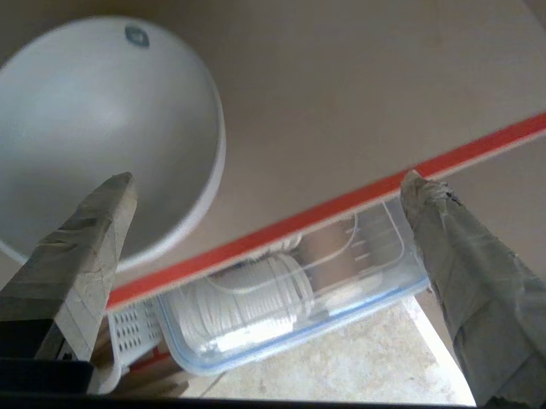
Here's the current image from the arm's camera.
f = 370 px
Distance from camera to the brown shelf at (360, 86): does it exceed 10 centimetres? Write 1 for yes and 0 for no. 1
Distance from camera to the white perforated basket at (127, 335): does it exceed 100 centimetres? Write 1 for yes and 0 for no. 0
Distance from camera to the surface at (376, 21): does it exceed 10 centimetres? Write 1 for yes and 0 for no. 1
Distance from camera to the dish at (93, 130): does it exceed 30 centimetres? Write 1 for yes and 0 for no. 0
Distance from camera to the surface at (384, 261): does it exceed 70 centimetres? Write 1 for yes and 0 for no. 0
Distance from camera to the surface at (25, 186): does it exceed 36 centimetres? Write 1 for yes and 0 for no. 0
